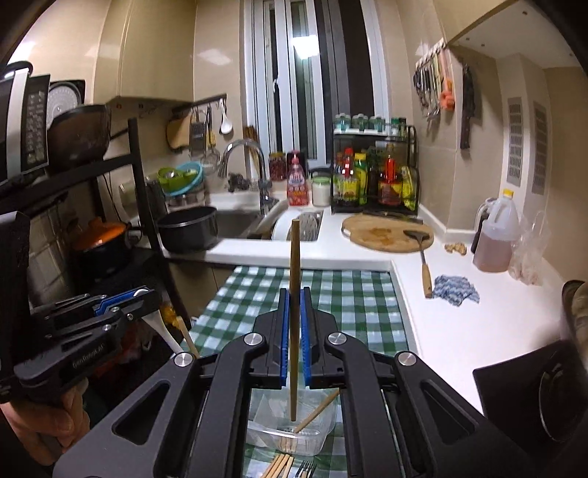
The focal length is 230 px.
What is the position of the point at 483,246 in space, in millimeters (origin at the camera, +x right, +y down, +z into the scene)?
(556, 16, 489)

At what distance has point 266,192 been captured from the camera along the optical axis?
105.8 centimetres

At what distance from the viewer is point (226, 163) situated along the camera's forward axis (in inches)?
34.84

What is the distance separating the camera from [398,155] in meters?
0.883

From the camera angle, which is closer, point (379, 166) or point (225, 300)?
point (225, 300)

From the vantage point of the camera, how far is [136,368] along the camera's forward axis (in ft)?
2.039

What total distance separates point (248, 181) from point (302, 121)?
459mm

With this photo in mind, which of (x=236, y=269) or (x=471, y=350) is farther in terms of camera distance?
(x=236, y=269)

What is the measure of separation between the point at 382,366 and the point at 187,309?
1006 millimetres

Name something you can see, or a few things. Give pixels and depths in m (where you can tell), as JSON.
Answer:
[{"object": "cup", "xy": [294, 432]}, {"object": "black shelf rack", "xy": [140, 206]}, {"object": "upright wooden chopstick", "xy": [294, 257]}, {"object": "white counter", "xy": [452, 324], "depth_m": 0.356}, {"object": "fork", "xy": [307, 469]}]

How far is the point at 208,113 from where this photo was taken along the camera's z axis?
1066 mm

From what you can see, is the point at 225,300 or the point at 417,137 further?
the point at 417,137

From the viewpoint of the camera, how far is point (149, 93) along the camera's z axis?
0.718m

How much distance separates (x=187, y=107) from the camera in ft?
3.481

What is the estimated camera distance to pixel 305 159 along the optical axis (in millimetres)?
1119

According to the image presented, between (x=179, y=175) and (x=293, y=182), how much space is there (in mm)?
582

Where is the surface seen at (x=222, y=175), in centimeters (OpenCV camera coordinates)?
(-30.3, -27.6, 89.7)

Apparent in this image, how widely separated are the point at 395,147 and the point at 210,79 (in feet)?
3.469
